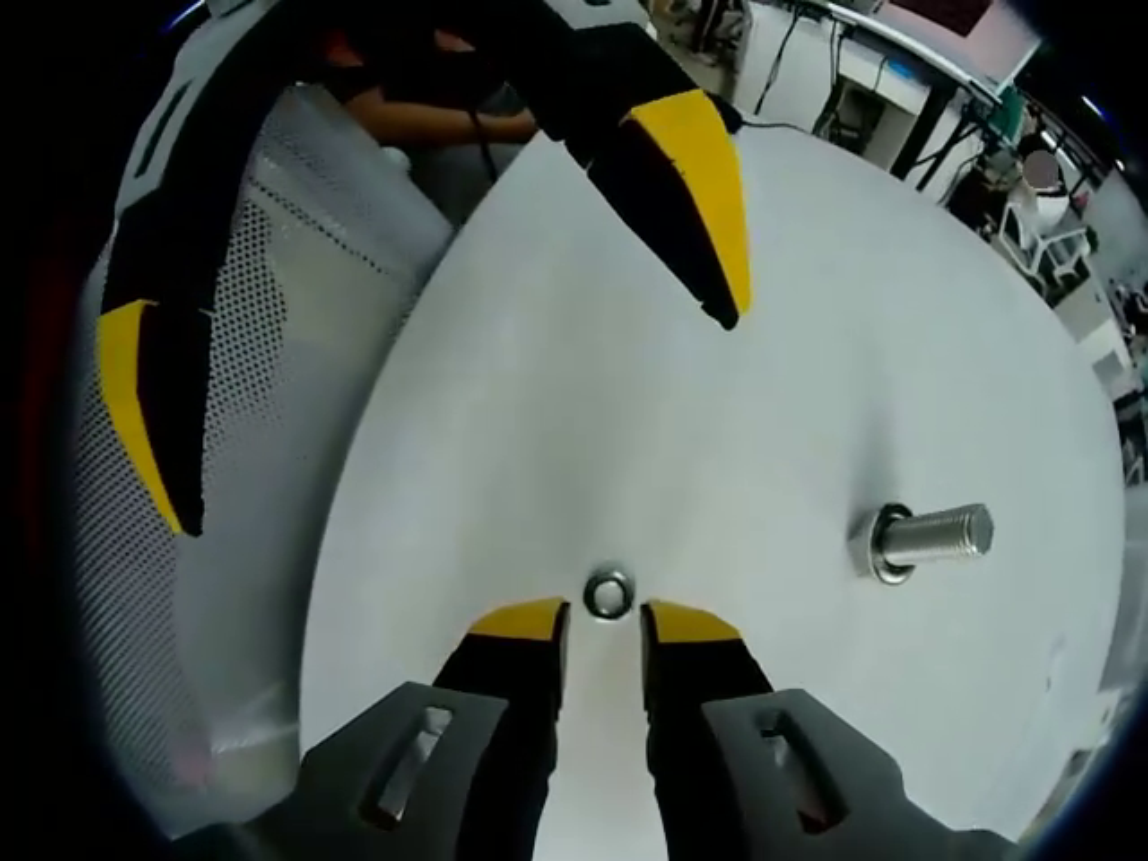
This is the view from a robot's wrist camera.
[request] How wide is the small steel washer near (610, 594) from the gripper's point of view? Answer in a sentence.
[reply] It's about 1.9 centimetres across.
